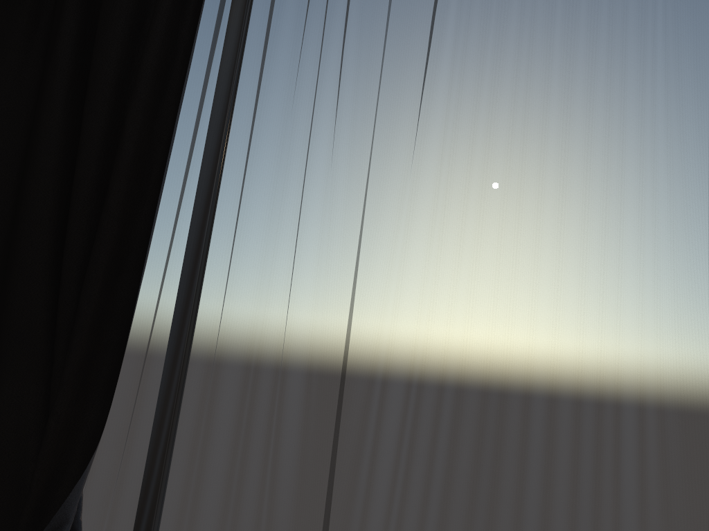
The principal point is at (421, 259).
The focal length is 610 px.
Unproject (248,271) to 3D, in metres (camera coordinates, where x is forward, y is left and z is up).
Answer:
(2.13, 0.60, -0.04)

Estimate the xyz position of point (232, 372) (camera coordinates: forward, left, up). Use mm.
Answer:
(2057, 639, -382)

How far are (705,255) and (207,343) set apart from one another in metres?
1.66

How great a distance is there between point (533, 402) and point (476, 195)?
67cm

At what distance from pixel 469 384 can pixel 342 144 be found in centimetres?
94

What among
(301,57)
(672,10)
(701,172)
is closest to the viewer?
(701,172)

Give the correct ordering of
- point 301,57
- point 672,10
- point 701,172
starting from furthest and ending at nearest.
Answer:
point 301,57
point 672,10
point 701,172

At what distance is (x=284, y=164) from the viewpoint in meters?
2.18

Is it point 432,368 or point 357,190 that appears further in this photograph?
point 357,190

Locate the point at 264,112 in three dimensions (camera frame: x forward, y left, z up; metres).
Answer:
(2.22, 0.57, 0.54)

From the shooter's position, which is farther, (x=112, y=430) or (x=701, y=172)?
(x=112, y=430)

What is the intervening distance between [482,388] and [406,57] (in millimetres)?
1182

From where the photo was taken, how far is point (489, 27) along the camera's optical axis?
2176mm

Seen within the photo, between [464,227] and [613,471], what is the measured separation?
2.85 ft

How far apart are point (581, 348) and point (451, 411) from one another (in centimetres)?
44

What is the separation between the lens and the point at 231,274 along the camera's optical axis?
2093 millimetres

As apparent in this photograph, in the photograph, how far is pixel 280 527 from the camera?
74.4 inches

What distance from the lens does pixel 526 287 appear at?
192 centimetres

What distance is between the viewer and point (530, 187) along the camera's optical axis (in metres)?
1.98

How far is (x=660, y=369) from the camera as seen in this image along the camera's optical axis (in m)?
1.78

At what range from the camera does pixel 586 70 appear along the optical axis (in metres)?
2.05

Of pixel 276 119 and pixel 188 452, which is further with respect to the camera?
pixel 276 119

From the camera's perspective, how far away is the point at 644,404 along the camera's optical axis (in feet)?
5.59
